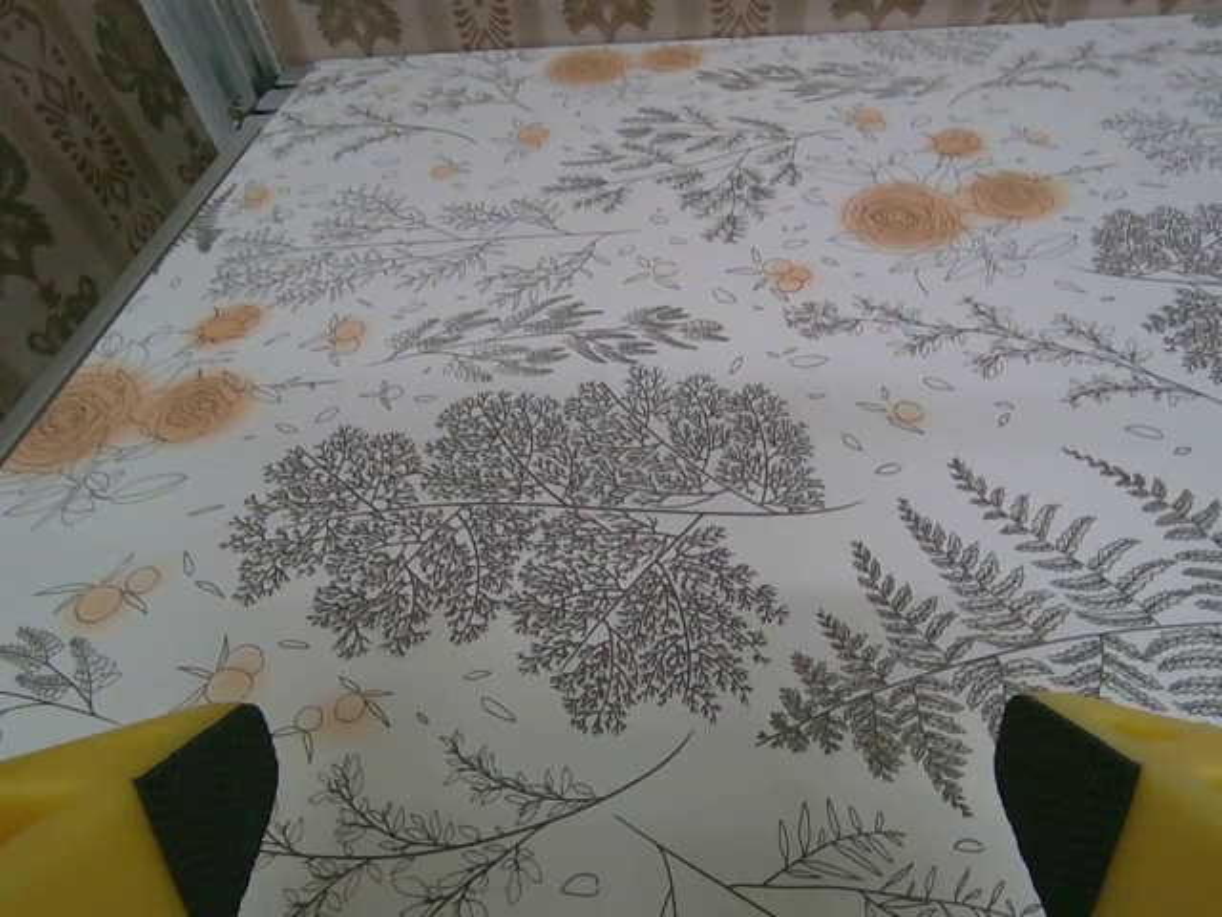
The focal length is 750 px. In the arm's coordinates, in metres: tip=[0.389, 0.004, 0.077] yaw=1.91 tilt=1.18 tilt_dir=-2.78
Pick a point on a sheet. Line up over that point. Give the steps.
Sheet: at (631, 440)
Spot straight below the gripper: (655, 859)
Error right in the picture: about -0.002 m
Error up in the picture: about 0.105 m
Picture right, in the arm's axes = (cos(yaw), sin(yaw)) = (cos(1.91), sin(1.91)) = (-0.333, 0.943)
Picture up, in the arm's axes = (-sin(yaw), cos(yaw)) = (-0.943, -0.333)
Move = error right * picture right + error up * picture up = -0.002 * (-0.333, 0.943) + 0.105 * (-0.943, -0.333) = (-0.098, -0.037) m
New position = tip + move = (0.389, 0.004) + (-0.098, -0.037) = (0.291, -0.033) m
Distance to move = sqrt((-0.098)^2 + (-0.037)^2) = 0.105 m
Already lined up (within 0.02 m)? 0.105 >= 0.02, so no
